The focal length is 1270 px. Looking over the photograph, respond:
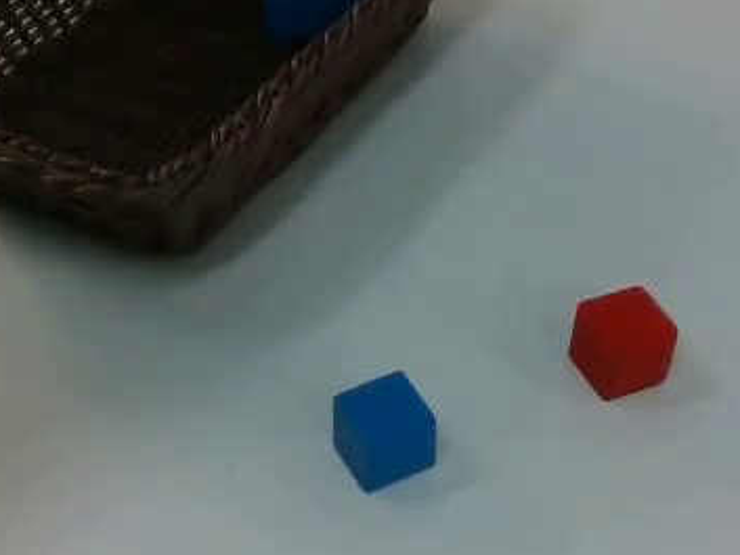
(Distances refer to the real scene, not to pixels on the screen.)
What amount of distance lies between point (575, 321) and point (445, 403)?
0.198 feet

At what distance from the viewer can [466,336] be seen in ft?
1.740

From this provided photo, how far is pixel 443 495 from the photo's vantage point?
0.471 metres

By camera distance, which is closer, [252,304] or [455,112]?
[252,304]

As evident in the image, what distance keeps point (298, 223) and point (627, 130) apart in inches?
6.64

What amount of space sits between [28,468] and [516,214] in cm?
24.6

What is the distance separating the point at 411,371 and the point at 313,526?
0.282ft

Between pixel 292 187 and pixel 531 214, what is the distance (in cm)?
11.0

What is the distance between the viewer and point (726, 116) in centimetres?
63.9

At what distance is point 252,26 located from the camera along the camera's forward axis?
2.212ft

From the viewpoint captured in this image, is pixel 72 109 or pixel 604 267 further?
pixel 72 109

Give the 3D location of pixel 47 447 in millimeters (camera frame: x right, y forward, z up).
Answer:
(-124, 482, -65)

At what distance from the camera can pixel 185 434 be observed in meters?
0.488

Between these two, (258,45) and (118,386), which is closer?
(118,386)

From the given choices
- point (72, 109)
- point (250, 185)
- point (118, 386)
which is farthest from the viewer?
point (72, 109)

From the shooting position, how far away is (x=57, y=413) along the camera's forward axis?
494 mm

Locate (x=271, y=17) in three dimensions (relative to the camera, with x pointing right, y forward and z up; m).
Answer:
(-0.049, 0.645, 0.129)

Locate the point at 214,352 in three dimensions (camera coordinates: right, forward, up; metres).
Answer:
(-0.064, 0.520, -0.031)

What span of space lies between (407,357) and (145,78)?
219 millimetres

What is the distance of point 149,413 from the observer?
496 millimetres

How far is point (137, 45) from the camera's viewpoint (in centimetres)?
66.1

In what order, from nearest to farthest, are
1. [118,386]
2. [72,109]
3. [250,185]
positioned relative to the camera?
[118,386] → [250,185] → [72,109]

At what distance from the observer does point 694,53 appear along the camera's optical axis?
26.62 inches
